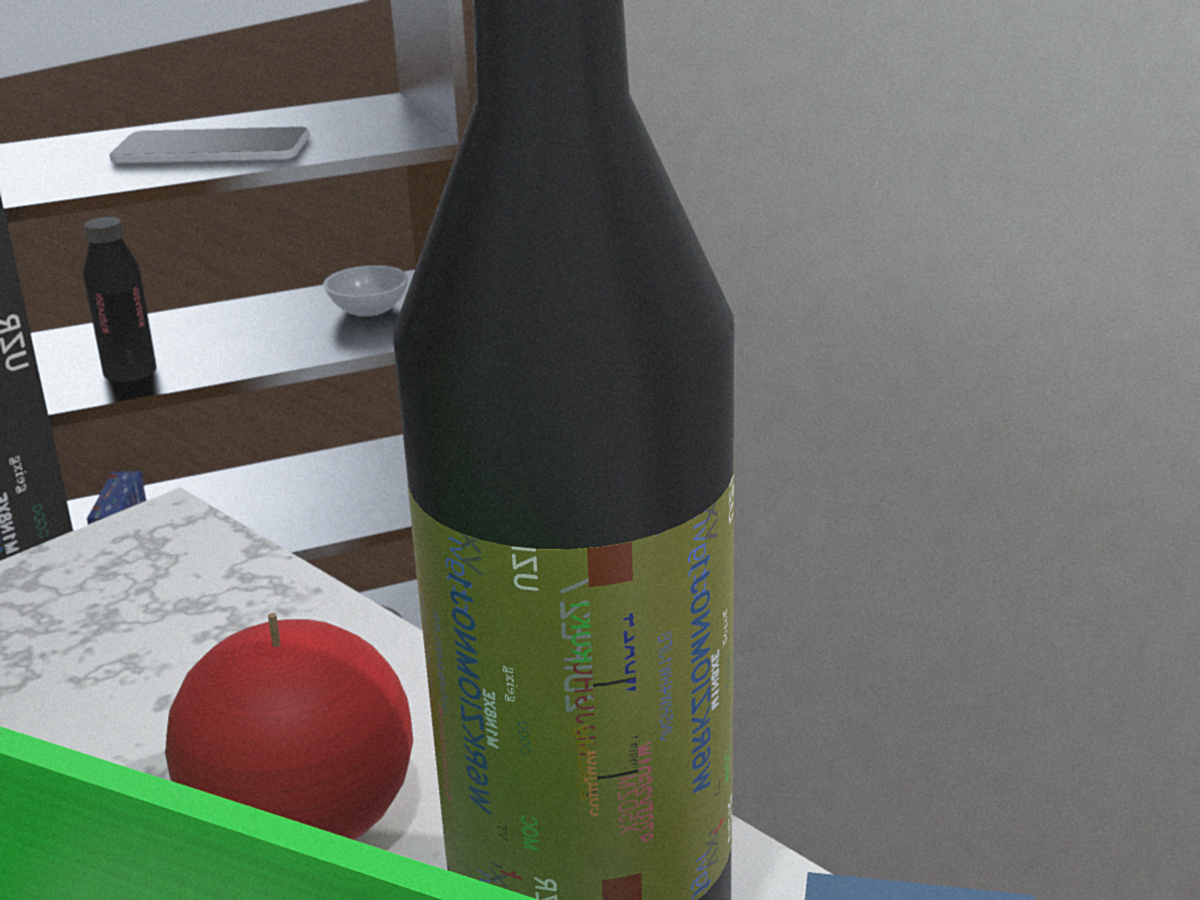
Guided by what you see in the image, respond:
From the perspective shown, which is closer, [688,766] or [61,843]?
[61,843]

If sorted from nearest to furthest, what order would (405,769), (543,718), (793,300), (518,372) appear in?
(518,372)
(543,718)
(405,769)
(793,300)

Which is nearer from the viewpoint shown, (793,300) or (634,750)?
(634,750)

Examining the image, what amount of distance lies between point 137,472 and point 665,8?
3.040 ft

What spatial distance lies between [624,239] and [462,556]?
7.9 centimetres

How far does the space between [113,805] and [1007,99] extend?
0.429m

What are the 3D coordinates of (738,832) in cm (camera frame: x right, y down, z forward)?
(4.2, 11.5, 47.5)

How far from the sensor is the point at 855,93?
0.645 meters

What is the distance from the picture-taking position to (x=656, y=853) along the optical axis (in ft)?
1.238

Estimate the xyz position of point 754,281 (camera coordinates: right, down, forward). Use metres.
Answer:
(0.071, -0.077, 0.722)

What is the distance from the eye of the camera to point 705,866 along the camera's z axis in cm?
39.2

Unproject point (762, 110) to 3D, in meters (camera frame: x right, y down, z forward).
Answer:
(0.070, -0.147, 0.683)

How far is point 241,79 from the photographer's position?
15.326 ft

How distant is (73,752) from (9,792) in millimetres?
19

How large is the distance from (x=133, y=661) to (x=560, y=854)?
252mm

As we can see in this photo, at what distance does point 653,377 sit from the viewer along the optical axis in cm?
32.2

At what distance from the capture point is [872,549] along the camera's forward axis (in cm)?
72.7

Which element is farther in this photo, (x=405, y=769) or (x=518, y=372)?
(x=405, y=769)

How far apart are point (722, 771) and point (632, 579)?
0.244 ft

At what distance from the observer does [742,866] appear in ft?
1.515

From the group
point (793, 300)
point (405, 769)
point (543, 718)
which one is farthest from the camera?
point (793, 300)

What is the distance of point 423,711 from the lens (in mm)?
534

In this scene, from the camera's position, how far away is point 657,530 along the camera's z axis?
0.338 meters
